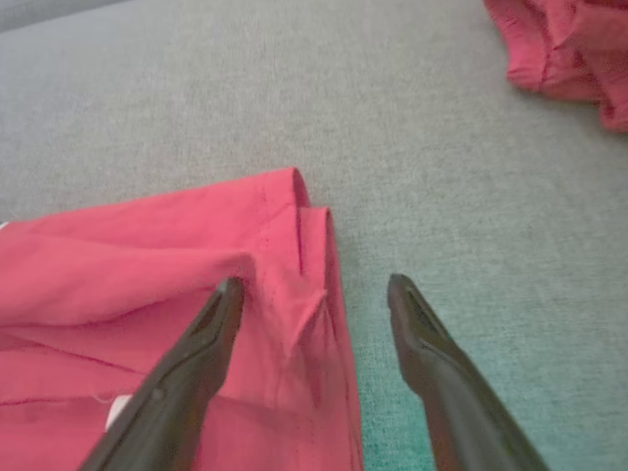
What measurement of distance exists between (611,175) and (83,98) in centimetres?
28.7

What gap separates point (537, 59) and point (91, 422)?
0.824 feet

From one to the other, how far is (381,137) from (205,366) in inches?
5.53

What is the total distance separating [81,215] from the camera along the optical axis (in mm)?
161

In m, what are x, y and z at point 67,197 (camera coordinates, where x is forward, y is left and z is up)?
(0.178, 0.125, 0.019)

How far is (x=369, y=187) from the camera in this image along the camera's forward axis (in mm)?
165

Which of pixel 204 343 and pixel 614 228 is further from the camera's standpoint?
pixel 614 228

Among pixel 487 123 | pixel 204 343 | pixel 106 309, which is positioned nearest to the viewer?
pixel 204 343

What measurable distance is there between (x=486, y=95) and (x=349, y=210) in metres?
0.100

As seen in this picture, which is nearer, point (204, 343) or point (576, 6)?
point (204, 343)

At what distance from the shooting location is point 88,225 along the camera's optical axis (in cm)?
15.8

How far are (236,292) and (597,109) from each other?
0.197 meters

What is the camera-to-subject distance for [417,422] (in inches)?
4.71

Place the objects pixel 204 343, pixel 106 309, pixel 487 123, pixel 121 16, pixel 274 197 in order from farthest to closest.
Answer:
pixel 121 16 → pixel 487 123 → pixel 274 197 → pixel 106 309 → pixel 204 343

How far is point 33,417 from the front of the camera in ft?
0.424

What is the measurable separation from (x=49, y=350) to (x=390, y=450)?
13.7cm

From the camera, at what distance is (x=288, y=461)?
0.116 meters

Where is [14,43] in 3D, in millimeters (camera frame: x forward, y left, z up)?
(287, 243, 156)

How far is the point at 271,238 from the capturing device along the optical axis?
0.136 metres

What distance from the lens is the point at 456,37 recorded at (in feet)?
0.712

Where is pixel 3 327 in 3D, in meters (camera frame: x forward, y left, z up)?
(0.137, 0.125, -0.037)

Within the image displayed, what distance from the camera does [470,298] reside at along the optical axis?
0.137 m

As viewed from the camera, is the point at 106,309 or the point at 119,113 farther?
the point at 119,113
